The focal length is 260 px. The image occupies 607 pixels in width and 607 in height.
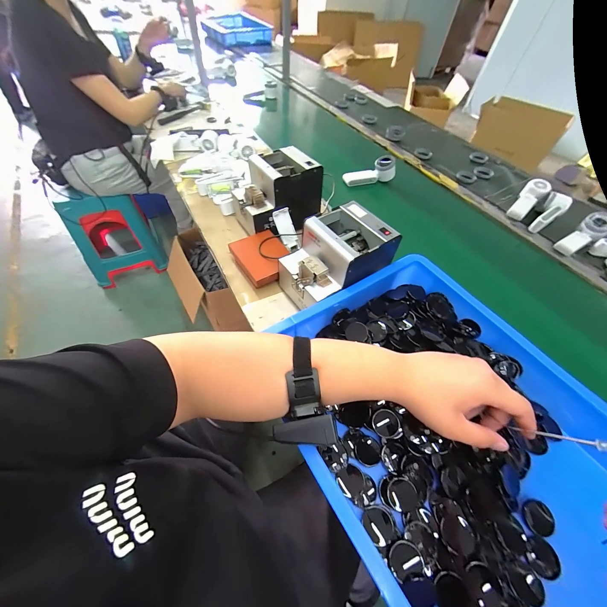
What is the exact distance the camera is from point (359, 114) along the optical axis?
1.268m

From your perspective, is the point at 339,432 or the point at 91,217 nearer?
the point at 339,432

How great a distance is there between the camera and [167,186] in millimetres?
1297

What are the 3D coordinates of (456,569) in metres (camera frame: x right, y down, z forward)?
(0.173, 0.301, 0.296)

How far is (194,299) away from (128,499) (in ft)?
3.916

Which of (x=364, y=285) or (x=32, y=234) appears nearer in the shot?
(x=364, y=285)

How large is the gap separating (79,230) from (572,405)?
1633mm

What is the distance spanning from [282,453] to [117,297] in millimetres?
1219

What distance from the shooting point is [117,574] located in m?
0.191

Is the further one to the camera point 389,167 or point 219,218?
point 389,167

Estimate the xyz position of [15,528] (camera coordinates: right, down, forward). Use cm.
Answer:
(-17.8, 13.9, 16.2)

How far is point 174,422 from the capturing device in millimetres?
308

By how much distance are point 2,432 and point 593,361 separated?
42.10 inches

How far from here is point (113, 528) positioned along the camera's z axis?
215 mm

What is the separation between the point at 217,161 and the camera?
77.2cm

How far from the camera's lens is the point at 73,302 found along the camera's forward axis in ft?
4.646

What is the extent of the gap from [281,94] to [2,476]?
150.7 cm

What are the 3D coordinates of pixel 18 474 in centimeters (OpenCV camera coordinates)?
(-19.2, 11.5, 17.6)

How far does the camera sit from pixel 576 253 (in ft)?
2.225

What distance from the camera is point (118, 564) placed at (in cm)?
19.6

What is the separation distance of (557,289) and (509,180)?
40.7cm

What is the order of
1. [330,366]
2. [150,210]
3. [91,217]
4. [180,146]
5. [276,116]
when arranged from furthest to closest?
[150,210] → [276,116] → [91,217] → [180,146] → [330,366]

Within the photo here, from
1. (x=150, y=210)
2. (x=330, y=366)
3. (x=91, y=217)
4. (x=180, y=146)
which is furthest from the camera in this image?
(x=150, y=210)
